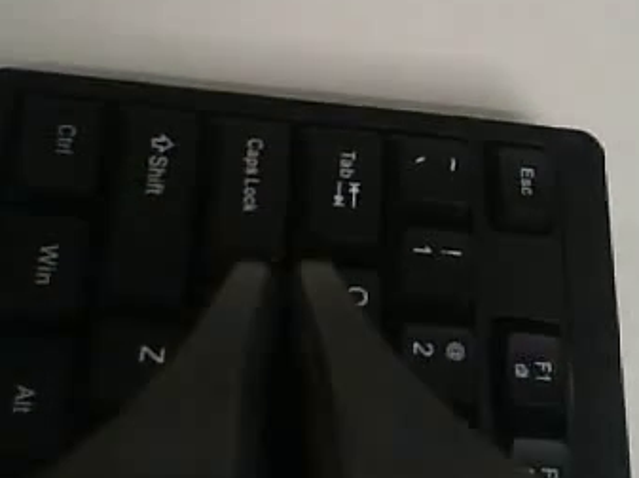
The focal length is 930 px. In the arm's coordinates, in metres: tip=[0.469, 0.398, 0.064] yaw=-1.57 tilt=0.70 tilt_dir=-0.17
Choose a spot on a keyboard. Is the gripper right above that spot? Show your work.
Keyboard: pixel (84, 207)
Spot straight below the gripper: (218, 400)
Gap right in the picture ≈ -0.029 m
Gap up in the picture ≈ 0.034 m
Picture right, in the arm's axes = (cos(yaw), sin(yaw)) = (cos(-1.57), sin(-1.57)) = (0.001, -1.000)
Picture up, in the arm's axes = (-sin(yaw), cos(yaw)) = (1.000, 0.001)
Move = gap right × picture right + gap up × picture up = -0.029 × (0.001, -1.000) + 0.034 × (1.000, 0.001) = (0.034, 0.029) m
New position = tip + move = (0.469, 0.398) + (0.034, 0.029) = (0.503, 0.427) m
Distance to move = √(0.034² + 0.029²) = 0.045 m
Lined up (within 0.02 m)? 0.045 ≥ 0.02, so no
